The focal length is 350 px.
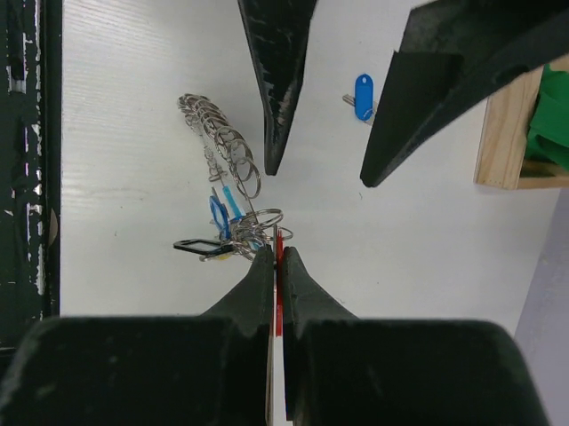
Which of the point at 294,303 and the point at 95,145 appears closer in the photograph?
the point at 294,303

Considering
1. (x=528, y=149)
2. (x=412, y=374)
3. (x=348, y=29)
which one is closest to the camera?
(x=412, y=374)

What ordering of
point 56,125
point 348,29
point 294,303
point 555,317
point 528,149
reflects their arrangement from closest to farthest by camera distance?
point 294,303
point 56,125
point 348,29
point 528,149
point 555,317

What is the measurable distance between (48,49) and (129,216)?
147mm

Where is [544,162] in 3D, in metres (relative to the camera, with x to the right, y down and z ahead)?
(0.362, -0.072, 0.478)

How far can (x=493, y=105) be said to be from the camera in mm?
443

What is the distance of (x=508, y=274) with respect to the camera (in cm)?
56.6

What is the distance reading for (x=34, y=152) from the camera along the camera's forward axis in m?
0.278

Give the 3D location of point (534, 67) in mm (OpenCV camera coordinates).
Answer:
(70, -41, 97)

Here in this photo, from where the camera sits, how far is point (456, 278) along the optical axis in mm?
519

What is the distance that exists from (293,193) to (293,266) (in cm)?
26.5

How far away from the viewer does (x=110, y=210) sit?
0.313 m

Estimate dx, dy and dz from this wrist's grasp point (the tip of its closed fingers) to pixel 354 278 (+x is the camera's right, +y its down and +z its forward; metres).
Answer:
(0.091, 0.065, 0.292)

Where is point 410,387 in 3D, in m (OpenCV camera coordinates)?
(0.011, 0.015, 0.030)

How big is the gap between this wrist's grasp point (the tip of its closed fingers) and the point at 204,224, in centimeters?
21.5

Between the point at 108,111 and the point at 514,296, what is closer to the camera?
the point at 108,111

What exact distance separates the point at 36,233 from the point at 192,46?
21.0 centimetres

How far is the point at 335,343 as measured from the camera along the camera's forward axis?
33 mm

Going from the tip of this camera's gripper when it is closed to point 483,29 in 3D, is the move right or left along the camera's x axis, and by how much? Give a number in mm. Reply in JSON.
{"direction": "right", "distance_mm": 58}

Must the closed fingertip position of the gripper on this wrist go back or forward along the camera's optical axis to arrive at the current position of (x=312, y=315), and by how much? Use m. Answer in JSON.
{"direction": "back", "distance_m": 0.072}

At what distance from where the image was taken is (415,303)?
498 millimetres

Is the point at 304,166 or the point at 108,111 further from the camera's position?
the point at 304,166

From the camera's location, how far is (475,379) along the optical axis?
0.031 metres

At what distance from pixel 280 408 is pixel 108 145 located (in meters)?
0.279

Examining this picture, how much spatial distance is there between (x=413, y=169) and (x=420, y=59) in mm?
329

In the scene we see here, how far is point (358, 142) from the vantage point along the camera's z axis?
393 millimetres
